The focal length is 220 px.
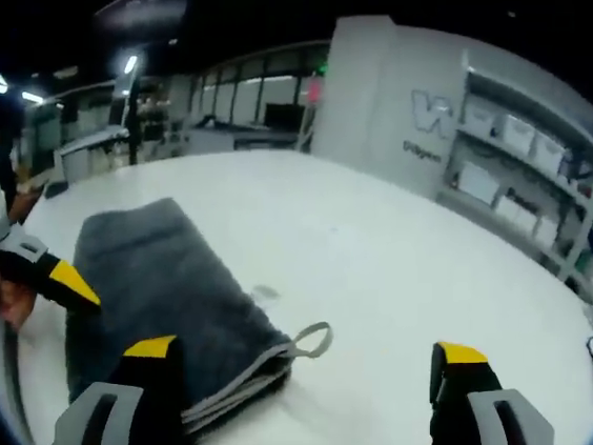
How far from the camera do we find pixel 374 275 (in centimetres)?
28.2

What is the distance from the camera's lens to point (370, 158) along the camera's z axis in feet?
8.246

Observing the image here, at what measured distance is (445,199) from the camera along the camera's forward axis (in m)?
1.995

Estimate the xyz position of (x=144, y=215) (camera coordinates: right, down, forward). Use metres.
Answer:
(-0.195, -0.014, 0.240)

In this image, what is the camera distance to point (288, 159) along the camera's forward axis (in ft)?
3.052

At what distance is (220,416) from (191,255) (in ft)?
0.505

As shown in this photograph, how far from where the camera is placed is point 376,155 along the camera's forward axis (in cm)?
245.8

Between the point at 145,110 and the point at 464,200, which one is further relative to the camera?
the point at 145,110

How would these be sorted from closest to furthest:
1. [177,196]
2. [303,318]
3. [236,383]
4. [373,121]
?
[236,383] < [303,318] < [177,196] < [373,121]

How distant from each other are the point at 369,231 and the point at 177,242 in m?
0.321

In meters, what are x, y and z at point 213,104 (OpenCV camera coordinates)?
(-2.113, -3.081, 4.914)

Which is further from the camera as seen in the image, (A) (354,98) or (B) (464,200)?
(A) (354,98)

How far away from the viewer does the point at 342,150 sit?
2.678 m

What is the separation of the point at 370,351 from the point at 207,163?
720 millimetres

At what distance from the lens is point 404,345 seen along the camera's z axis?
0.179 metres

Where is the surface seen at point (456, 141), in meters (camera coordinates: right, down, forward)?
(1.655, -0.894, 1.782)

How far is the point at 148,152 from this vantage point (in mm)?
3487

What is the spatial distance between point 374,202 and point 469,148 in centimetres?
207.4

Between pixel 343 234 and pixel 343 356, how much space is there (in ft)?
0.765

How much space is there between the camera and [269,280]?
24.4 centimetres

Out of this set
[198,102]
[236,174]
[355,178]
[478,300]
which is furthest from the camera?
[198,102]

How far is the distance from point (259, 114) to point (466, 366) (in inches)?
190.56

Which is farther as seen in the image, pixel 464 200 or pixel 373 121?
pixel 373 121
